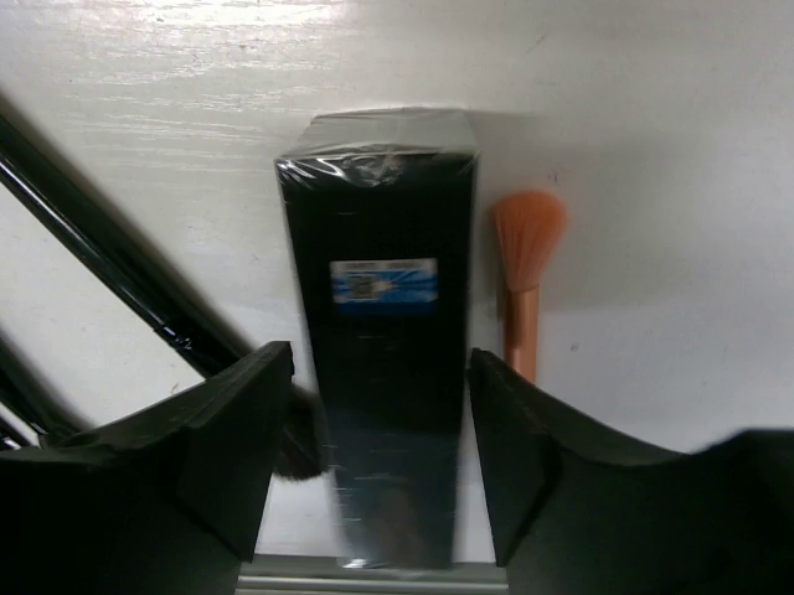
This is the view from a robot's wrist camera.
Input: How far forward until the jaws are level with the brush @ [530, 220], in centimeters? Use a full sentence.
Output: Looking down the gripper's axis, the fingertips are behind the brush @ [530, 220] by 2.4cm.
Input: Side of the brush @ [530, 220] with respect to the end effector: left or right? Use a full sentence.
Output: For alignment with the brush @ [530, 220], the direction of travel is right.
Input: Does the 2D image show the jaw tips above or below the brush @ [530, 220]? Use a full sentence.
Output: The jaw tips appear below the brush @ [530, 220] in the 2D image.
